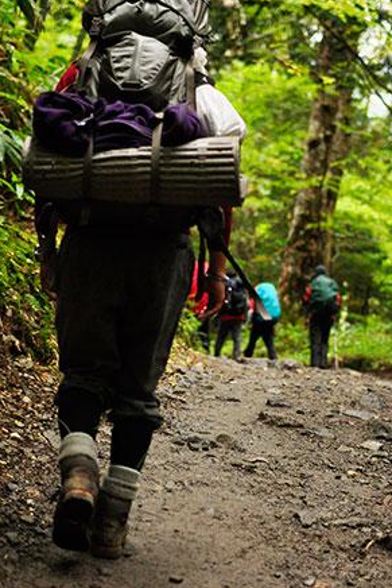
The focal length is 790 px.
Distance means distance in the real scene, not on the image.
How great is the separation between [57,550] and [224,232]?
1.43 metres

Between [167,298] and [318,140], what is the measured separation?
1612 cm

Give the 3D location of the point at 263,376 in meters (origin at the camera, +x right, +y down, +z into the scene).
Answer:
(0.76, 0.93, 8.90)

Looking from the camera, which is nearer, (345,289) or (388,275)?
(388,275)

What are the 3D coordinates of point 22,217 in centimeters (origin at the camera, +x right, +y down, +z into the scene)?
(-157, -69, 721)

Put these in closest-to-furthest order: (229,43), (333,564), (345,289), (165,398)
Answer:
(333,564) → (165,398) → (229,43) → (345,289)

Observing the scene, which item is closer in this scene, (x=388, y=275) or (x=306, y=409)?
(x=306, y=409)

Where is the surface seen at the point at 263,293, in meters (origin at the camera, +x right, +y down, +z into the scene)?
(1.22, -0.01, 14.37)

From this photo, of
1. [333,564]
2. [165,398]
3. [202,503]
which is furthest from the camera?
[165,398]

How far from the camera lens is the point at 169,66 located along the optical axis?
3.06m

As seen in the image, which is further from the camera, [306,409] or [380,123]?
[380,123]

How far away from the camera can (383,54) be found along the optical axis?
15126mm

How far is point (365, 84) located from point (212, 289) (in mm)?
13165

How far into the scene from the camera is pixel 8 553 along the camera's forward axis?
9.94 ft

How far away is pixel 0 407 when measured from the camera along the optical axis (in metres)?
4.60

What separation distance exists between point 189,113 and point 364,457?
3577mm

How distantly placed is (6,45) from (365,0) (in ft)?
20.1

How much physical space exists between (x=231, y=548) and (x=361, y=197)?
1892 cm

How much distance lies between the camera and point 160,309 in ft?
10.0

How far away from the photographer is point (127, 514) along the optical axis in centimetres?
310

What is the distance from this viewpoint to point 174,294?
10.2 feet

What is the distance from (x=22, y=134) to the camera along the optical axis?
6903mm

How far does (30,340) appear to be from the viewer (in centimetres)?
572
